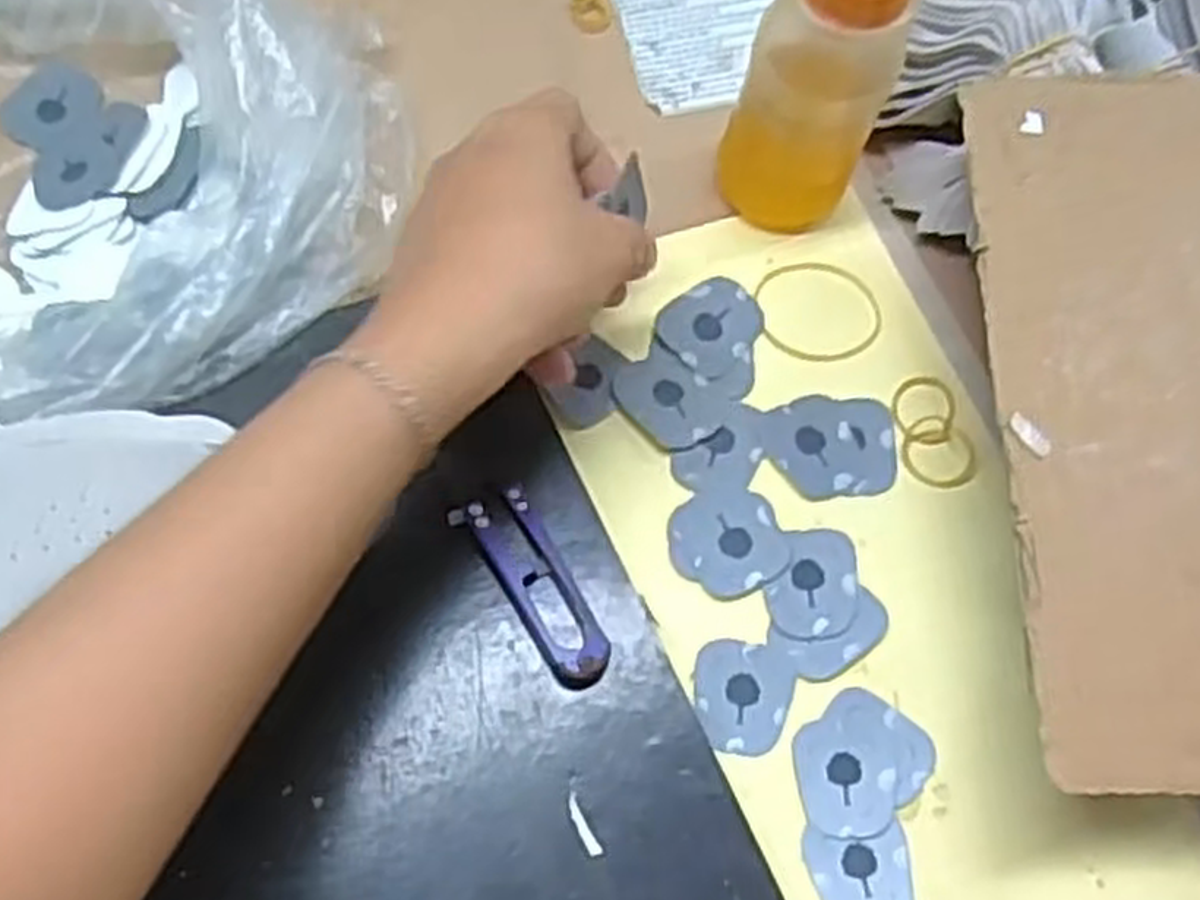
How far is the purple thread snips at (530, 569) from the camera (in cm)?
37.7
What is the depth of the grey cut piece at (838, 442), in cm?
42.4
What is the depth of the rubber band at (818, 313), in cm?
44.2
